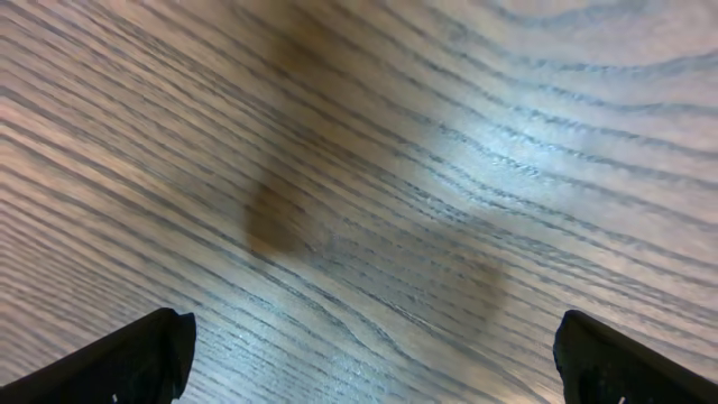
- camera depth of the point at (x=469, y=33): 106 mm
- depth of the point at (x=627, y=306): 120 mm
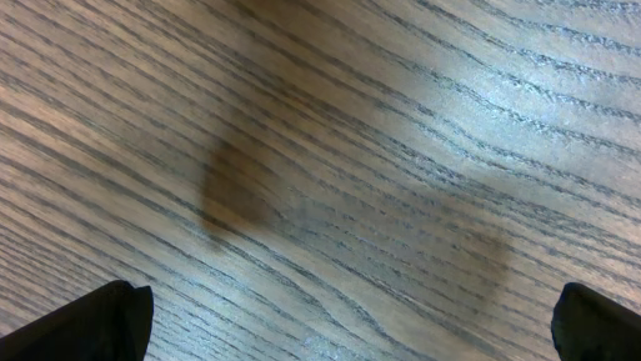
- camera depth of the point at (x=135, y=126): 117 mm
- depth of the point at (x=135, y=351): 94 mm
